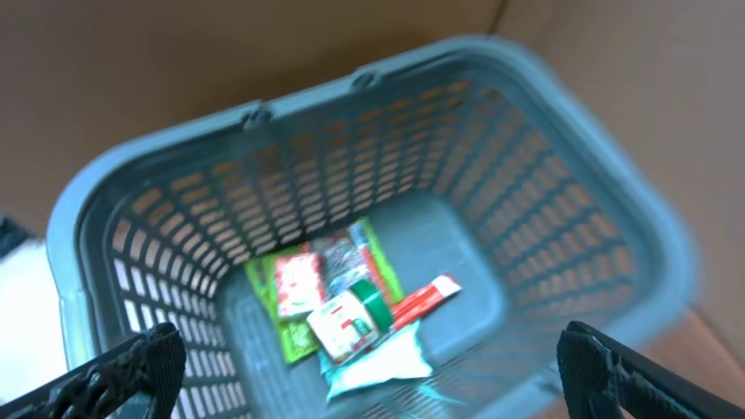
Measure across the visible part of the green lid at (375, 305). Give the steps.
Physical span ≈ 6.2 cm
Endpoints: (357, 282), (390, 325)
Span in the image = √((390 - 357)² + (325 - 282)²) = 54 px
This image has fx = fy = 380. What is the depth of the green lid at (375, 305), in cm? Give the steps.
Depth = focal length × physical span / span in the image = 380 × 6.2 / 54 = 43.6 cm
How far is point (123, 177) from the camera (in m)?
0.29
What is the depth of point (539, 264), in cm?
44.0
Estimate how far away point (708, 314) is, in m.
0.56
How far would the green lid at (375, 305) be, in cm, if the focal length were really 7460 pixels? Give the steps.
Depth = focal length × physical span / span in the image = 7460 × 6.2 / 54 = 856.5 cm
